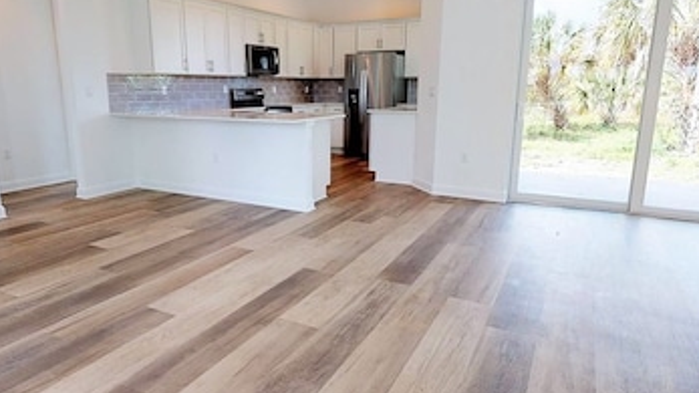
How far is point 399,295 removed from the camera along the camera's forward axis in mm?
2697

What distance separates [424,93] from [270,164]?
188cm

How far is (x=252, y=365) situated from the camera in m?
1.99

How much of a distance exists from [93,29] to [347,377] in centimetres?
451

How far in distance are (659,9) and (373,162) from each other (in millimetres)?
3139

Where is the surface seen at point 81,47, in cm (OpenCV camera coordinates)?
(-275, -152, 452)

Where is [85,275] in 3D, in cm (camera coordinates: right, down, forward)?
(-168, 49, 282)

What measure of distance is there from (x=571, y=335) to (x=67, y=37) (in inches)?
194

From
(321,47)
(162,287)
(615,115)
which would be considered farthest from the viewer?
(321,47)

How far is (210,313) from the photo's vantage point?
242 centimetres

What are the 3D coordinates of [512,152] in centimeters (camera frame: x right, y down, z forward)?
(162, -46, 482)

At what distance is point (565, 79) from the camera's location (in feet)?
15.3

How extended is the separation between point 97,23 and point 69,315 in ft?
11.6

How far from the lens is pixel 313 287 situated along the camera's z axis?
2.77 meters

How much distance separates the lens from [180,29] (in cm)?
519

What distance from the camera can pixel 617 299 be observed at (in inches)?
108

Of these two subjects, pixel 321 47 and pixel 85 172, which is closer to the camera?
pixel 85 172

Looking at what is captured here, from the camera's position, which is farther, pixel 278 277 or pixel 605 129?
pixel 605 129

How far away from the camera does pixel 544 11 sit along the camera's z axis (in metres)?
4.59

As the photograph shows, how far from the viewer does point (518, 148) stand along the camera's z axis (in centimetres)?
484

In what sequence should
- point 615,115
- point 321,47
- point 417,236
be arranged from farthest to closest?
point 321,47 > point 615,115 > point 417,236

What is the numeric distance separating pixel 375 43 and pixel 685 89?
440 centimetres
